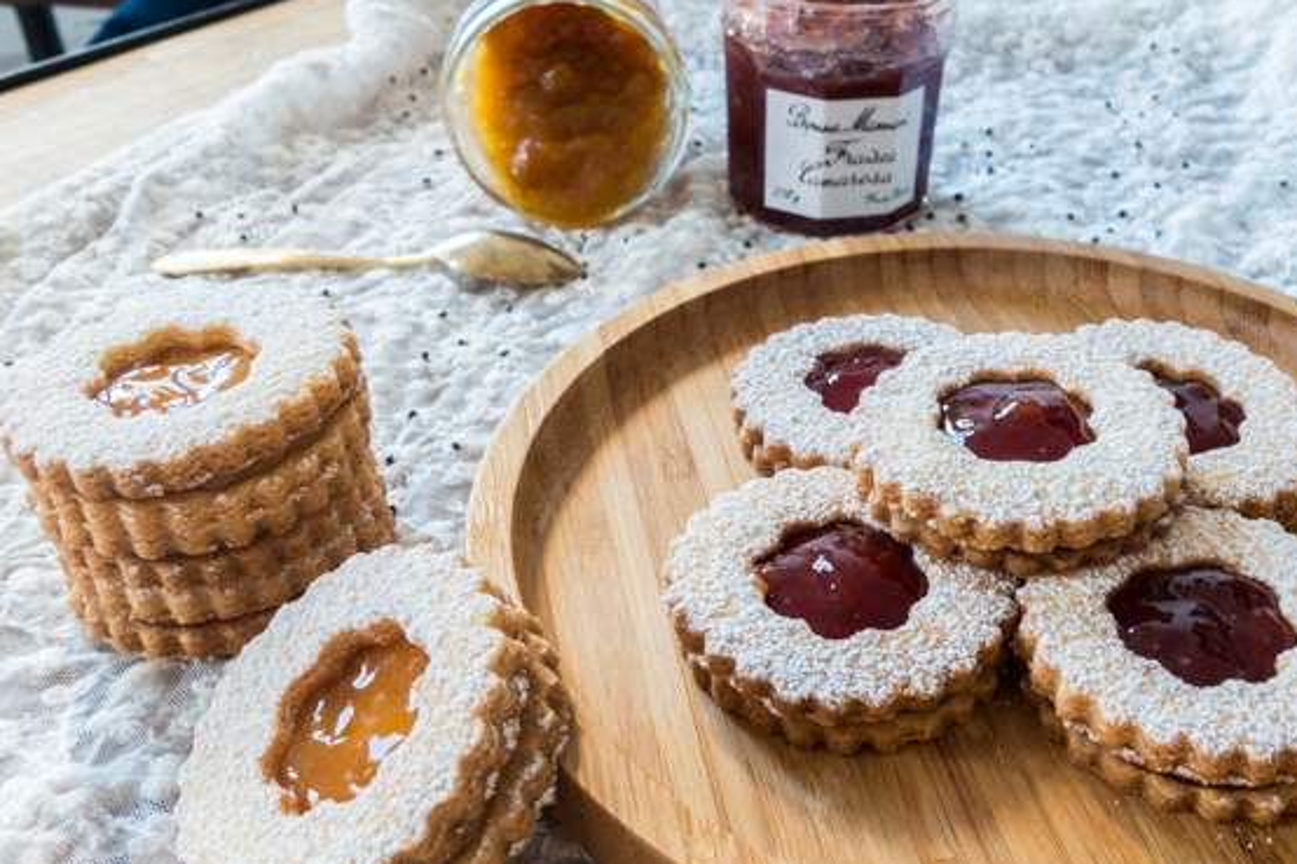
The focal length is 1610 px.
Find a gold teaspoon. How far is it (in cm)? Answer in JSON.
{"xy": [455, 256], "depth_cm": 43.9}
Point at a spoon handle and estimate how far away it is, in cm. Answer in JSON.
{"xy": [270, 261], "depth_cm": 43.5}
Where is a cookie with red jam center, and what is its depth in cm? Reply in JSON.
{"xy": [1216, 668], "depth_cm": 29.4}
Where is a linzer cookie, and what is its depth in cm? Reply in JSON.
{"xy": [373, 759], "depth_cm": 27.1}
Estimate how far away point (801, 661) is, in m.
0.294
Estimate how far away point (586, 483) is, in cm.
35.8
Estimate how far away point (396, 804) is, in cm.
25.8
